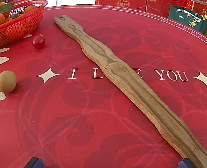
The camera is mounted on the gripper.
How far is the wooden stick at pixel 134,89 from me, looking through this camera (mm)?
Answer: 148 mm
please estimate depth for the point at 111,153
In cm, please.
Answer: 11.2 cm
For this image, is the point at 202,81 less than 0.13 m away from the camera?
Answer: no
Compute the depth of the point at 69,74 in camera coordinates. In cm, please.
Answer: 18.2 cm
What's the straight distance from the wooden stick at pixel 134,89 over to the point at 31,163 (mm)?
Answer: 108 mm
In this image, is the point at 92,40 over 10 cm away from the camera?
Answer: yes
